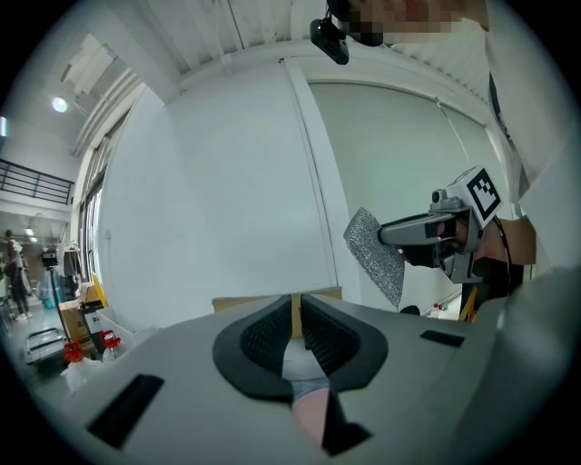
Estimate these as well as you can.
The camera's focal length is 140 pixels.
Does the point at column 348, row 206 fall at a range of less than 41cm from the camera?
no
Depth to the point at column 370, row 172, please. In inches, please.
30.8
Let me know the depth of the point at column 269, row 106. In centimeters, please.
64.4
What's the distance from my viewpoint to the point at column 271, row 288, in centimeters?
57.3
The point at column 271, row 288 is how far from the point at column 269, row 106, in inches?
39.1
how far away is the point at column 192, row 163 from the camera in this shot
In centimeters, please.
64.1
